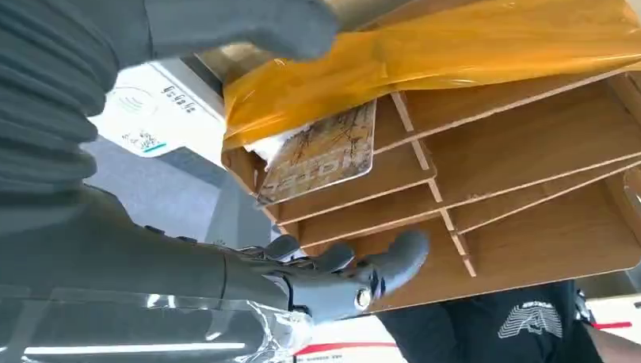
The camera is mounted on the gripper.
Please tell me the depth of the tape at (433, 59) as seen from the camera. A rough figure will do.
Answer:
The distance between the lens and the tape at (433, 59) is 14 cm.
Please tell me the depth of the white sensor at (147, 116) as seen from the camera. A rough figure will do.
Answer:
The distance between the lens and the white sensor at (147, 116) is 21 cm.
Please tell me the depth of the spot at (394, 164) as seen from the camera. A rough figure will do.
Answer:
The distance between the lens and the spot at (394, 164) is 19 cm.
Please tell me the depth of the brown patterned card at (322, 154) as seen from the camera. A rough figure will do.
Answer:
The distance between the lens and the brown patterned card at (322, 154) is 15 cm.
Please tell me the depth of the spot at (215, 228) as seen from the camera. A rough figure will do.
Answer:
The distance between the lens and the spot at (215, 228) is 140 cm.
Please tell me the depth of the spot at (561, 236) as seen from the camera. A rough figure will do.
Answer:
The distance between the lens and the spot at (561, 236) is 22 cm.
